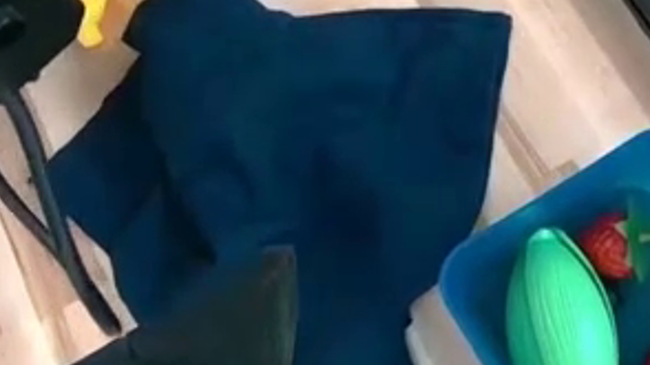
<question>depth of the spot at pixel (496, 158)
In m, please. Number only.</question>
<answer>0.369</answer>
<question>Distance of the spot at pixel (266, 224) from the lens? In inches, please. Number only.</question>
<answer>14.4</answer>
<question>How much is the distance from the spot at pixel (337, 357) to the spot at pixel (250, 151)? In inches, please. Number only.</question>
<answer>4.4</answer>
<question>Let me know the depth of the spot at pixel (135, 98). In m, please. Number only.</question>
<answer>0.420</answer>
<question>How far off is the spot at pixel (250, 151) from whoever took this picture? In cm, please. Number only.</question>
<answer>37.0</answer>
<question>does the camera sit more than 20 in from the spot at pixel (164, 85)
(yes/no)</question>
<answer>No</answer>
